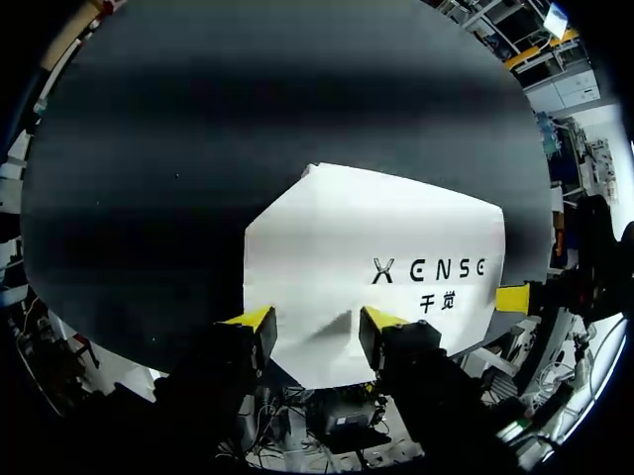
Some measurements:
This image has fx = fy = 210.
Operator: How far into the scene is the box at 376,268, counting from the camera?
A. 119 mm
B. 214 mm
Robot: A. 119 mm
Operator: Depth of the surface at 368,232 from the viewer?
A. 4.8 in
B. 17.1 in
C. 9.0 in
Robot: A. 4.8 in
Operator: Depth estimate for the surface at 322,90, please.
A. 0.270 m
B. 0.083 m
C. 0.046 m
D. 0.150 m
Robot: D. 0.150 m
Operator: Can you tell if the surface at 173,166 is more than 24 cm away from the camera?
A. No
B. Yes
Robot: A. No
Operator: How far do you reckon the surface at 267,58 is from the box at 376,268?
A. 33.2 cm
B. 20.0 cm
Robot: B. 20.0 cm
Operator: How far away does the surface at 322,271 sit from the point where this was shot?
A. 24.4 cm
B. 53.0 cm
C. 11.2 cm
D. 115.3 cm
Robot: C. 11.2 cm
